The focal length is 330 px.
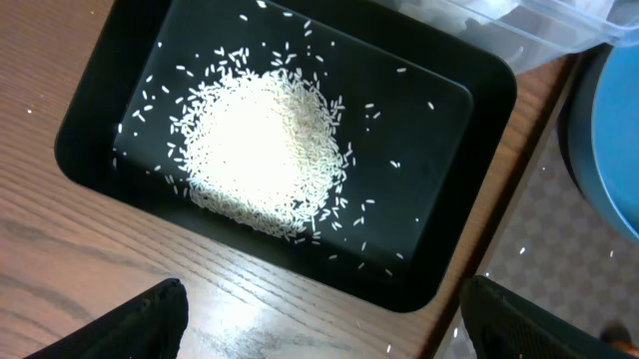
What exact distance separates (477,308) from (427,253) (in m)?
0.162

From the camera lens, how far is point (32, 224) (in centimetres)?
24.9

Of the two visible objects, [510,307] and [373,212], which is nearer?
[510,307]

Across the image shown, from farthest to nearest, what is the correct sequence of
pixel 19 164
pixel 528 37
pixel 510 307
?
1. pixel 19 164
2. pixel 528 37
3. pixel 510 307

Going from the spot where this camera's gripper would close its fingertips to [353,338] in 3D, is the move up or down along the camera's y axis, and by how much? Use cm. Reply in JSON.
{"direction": "down", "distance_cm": 9.4}

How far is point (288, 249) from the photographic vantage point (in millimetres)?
246

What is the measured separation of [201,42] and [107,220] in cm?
15.7

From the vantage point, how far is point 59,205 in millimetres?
249

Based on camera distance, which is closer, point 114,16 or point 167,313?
point 167,313

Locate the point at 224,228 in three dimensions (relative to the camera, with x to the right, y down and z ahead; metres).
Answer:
(-0.073, 0.036, 0.240)

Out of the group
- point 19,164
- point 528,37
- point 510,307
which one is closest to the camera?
point 510,307

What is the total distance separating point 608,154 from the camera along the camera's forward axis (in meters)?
0.260

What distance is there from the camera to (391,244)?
25.6cm

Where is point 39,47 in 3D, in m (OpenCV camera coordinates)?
(-0.218, -0.102, 0.247)

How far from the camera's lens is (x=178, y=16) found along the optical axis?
24.9 centimetres

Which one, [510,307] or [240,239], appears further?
[240,239]

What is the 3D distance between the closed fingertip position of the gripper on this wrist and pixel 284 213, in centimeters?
15.9

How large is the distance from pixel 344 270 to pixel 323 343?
6.4cm

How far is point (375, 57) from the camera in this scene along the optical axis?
254 mm

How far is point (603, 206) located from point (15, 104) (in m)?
0.443

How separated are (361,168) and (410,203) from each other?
0.048 meters

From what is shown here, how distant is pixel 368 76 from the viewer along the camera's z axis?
10.00 inches

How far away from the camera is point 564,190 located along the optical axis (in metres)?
0.261

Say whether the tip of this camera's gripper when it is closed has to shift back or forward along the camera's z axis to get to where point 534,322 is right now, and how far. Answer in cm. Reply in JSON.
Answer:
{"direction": "back", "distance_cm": 3.0}

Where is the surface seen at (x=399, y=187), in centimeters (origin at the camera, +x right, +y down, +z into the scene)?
(6.1, 0.6, 25.6)

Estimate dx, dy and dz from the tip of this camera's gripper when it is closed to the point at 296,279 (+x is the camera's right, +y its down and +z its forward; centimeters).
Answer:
(-2.0, 4.6, 16.3)

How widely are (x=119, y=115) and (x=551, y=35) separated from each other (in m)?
0.295
